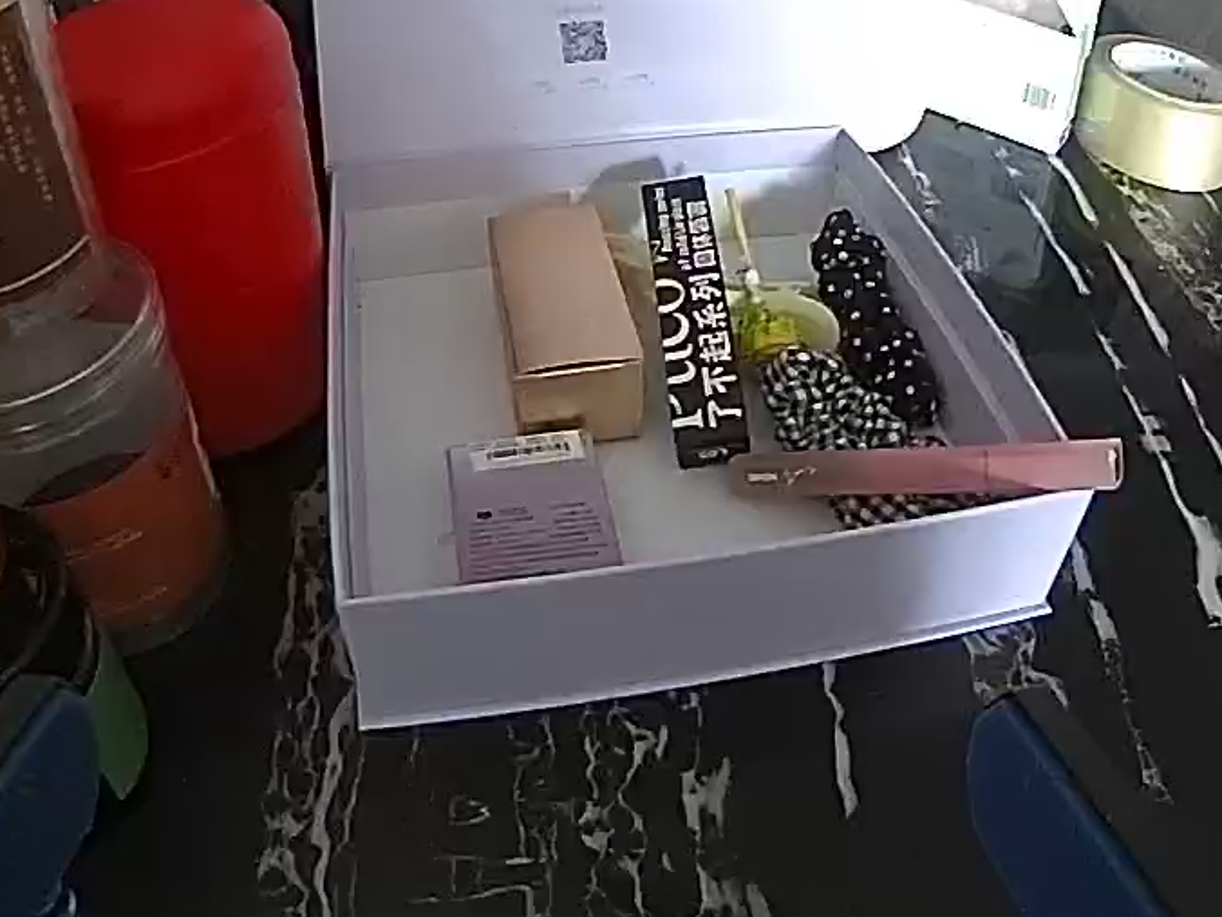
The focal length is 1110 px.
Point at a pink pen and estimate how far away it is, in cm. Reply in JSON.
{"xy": [928, 474], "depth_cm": 32.2}
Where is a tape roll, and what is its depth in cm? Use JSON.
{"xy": [1163, 113], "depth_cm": 51.0}
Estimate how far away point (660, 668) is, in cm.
31.5
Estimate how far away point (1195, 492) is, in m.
0.37
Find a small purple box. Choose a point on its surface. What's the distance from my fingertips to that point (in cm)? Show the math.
Where the fingertips would meet: pixel (520, 660), depth ~ 13.1 cm
Small purple box: pixel (534, 516), depth ~ 35.1 cm
Forward = object depth - fingertip depth = 35.1 - 13.1 = 22.0 cm
Right of the fingertips ~ 0.4 cm
Down from the fingertips ~ 1.1 cm
Straight-line distance = sqrt(forward**2 + right**2 + down**2) = sqrt(22.0**2 + 0.4**2 + 1.1**2) = 22.0 cm
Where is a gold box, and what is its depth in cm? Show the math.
Position in the image: (566, 321)
Edges: (503, 330), (632, 312)
Span in pixels = sqrt((632 - 503)**2 + (330 - 312)**2) = 130 px
Real span ~ 4.6 cm
Distance = focal length * real span / span in pixels = 1110 * 4.6 / 130 = 39.3 cm
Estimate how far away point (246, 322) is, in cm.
36.8
